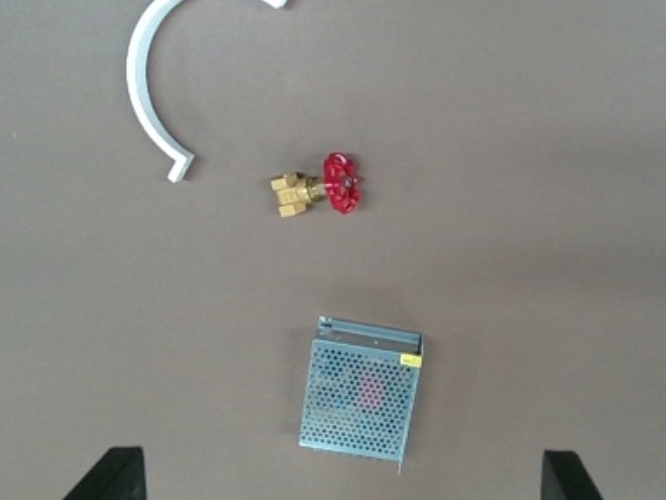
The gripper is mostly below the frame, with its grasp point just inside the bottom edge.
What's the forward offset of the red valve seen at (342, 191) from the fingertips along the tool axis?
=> 401mm
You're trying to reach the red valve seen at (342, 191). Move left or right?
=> left
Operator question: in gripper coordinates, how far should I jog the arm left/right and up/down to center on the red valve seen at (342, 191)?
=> left 26mm, then up 62mm
